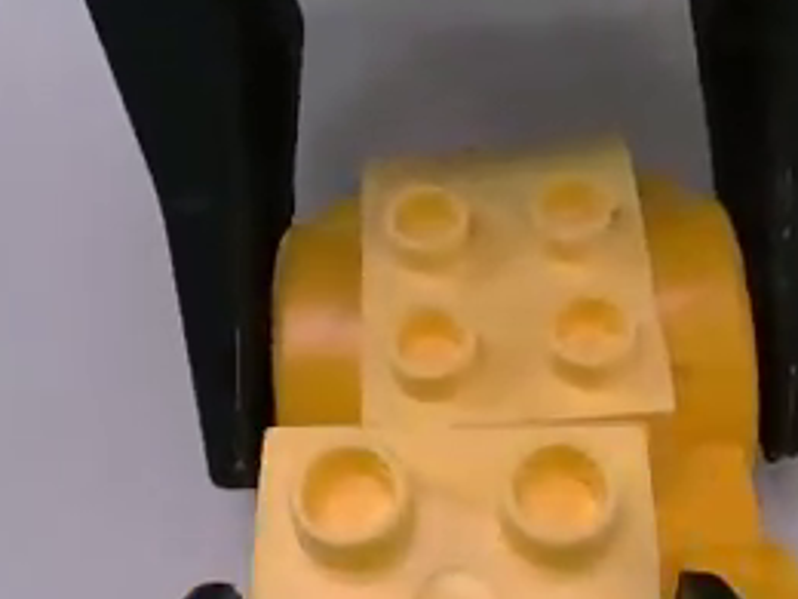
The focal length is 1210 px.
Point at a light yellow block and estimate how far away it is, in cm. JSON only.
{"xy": [507, 293], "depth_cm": 13.2}
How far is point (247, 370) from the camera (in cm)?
13.9
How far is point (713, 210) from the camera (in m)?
0.144
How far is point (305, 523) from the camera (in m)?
0.095
